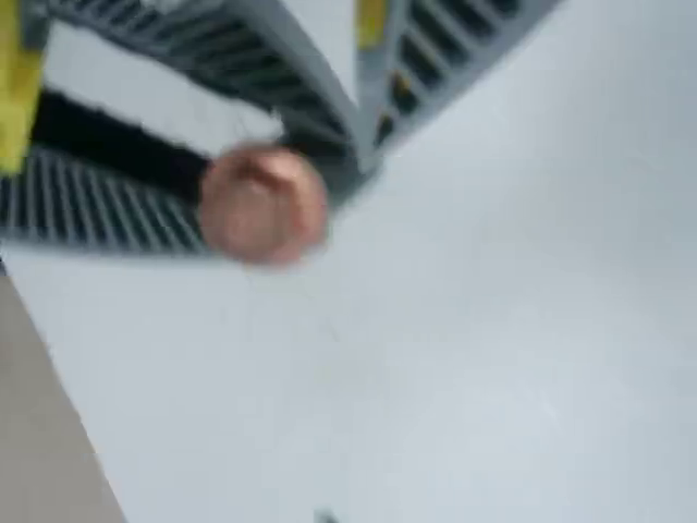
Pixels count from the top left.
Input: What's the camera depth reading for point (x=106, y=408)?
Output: From where the picture was taken, point (x=106, y=408) is about 25.1 centimeters away.
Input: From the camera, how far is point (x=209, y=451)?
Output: The z-distance from the camera to point (x=209, y=451) is 25.8 centimeters.
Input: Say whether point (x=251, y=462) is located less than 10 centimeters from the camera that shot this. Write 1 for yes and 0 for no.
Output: 0
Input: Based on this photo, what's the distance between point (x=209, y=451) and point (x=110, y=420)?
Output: Measured in 3D, the distance from point (x=209, y=451) to point (x=110, y=420) is 5.2 centimeters.
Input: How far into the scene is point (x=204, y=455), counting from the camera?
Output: In this image, the depth of point (x=204, y=455) is roughly 25.6 centimeters.
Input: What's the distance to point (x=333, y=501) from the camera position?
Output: In camera coordinates, point (x=333, y=501) has a depth of 26.7 centimeters.
